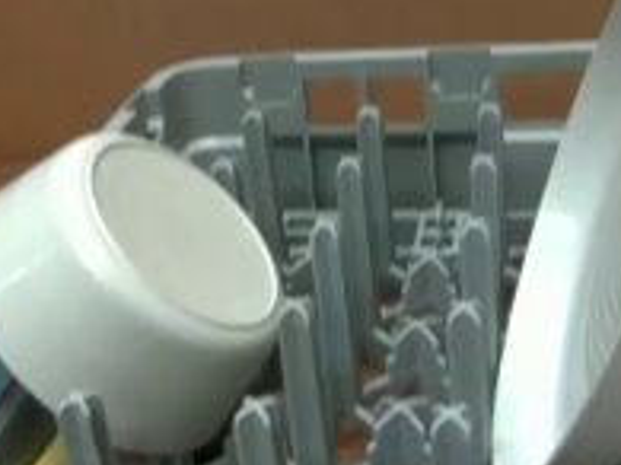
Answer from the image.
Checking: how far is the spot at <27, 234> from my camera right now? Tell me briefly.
0.327 meters.
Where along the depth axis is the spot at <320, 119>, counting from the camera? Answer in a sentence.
Its depth is about 0.522 meters.
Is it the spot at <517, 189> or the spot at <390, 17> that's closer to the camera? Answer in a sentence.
The spot at <517, 189> is in front.
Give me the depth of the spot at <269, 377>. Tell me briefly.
Maybe 0.404 meters.
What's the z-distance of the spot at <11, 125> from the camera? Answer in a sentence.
It's 0.703 meters away.
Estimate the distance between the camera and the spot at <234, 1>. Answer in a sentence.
It's 0.621 meters away.
